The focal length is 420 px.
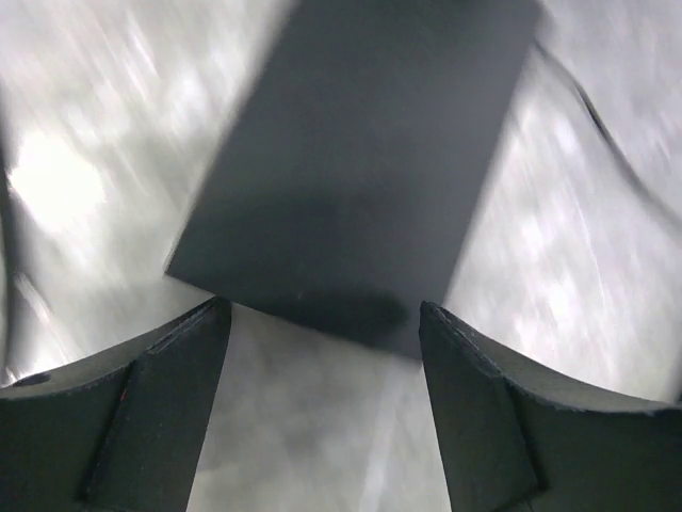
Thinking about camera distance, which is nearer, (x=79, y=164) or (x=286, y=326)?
(x=79, y=164)

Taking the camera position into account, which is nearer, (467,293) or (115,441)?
(115,441)

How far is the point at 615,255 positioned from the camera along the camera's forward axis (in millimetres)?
240

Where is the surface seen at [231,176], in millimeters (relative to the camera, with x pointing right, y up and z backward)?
(-39, 30, -150)

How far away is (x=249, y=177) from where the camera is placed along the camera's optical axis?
6.02 inches

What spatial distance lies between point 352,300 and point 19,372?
116 mm

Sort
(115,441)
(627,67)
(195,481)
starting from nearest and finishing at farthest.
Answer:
(115,441), (195,481), (627,67)

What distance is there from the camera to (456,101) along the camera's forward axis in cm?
18.7

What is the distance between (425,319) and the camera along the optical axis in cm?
14.2

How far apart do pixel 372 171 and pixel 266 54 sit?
59 mm

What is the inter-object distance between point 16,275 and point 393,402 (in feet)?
0.489

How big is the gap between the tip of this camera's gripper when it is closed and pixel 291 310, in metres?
0.019

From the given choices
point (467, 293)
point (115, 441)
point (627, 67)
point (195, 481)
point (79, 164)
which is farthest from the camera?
point (627, 67)

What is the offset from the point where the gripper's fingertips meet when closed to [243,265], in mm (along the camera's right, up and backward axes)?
(-30, 15, -5)

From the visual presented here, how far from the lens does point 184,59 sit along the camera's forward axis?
141 millimetres

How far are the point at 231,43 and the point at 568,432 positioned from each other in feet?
0.498

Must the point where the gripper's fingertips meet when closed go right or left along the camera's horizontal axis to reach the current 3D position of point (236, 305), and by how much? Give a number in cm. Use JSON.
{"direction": "left", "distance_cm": 3.2}

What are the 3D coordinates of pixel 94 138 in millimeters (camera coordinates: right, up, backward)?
(-78, 39, -132)

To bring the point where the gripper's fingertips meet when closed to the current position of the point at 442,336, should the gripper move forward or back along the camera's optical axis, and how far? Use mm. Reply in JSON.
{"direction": "back", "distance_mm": 32}

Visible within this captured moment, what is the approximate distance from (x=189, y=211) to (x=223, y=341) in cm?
4.7

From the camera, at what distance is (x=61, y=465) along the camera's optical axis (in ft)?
0.206

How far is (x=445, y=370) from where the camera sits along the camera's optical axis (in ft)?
0.370

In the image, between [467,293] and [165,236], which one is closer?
[165,236]

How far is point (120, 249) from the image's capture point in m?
0.138

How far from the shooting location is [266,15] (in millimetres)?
151

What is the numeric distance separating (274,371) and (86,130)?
106 mm

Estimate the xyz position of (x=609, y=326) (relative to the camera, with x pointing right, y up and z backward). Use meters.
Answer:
(0.159, -0.040, -0.243)
